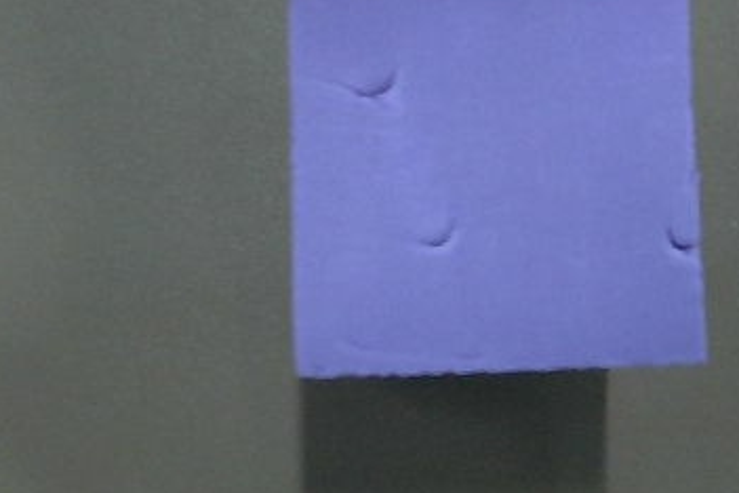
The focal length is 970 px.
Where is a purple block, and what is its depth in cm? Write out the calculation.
Position in the image: (497, 218)
Endpoints: (293, 178), (695, 167)
Span in the image = √((695 − 293)² + (178 − 167)²) = 402 px
True span ≈ 6.0 cm
Depth = focal length × true span / span in the image = 970 × 6.0 / 402 = 14.5 cm
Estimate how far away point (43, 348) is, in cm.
20.3
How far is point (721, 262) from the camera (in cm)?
20.5
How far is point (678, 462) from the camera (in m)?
0.203
